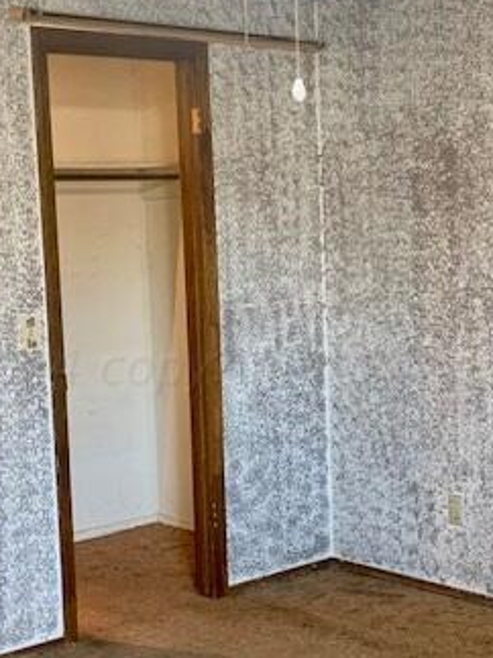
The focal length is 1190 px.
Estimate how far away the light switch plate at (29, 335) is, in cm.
405.9
